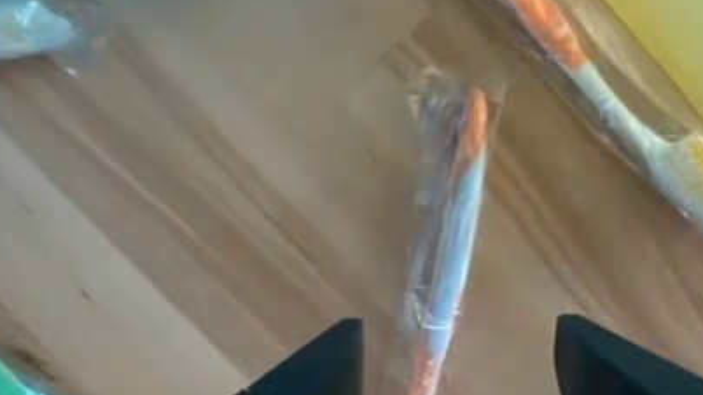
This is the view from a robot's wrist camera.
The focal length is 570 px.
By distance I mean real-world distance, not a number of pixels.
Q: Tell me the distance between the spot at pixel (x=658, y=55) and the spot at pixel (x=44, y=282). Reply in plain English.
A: They're about 0.200 m apart.
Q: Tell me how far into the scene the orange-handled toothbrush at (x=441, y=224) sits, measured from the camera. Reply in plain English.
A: 0.172 m, roughly.
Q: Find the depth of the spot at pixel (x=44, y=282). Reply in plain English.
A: Looks like 0.192 m.
